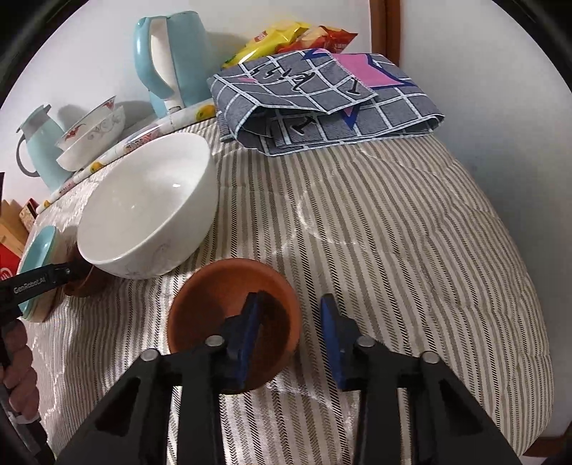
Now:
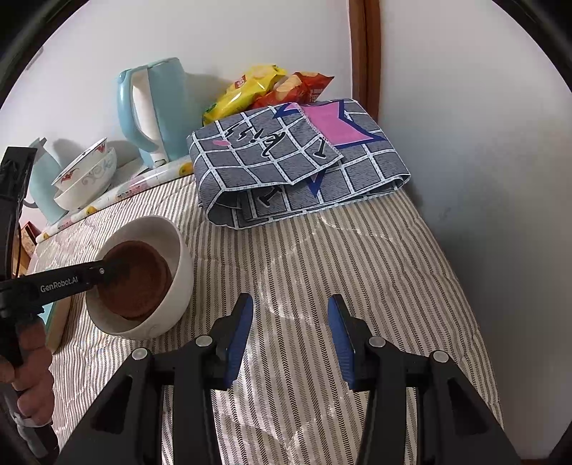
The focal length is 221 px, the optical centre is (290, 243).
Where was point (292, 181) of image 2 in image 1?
[328, 111]
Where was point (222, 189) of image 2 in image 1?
[256, 104]
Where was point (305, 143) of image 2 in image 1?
[337, 82]
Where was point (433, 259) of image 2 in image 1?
[477, 196]
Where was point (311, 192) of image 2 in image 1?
[347, 125]
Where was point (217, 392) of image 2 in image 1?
hidden
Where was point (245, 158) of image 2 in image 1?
[274, 91]
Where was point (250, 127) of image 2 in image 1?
[278, 67]
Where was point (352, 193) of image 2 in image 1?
[390, 128]
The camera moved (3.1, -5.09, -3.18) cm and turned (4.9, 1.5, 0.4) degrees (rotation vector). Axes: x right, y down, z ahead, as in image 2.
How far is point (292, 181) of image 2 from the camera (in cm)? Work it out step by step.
Same point in image 1: (328, 111)
Lens distortion: too large to triangulate
Depth by eye ≈ 24.2 cm
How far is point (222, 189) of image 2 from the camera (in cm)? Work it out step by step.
Same point in image 1: (256, 104)
Lens distortion: too large to triangulate
Depth by eye ≈ 19.7 cm
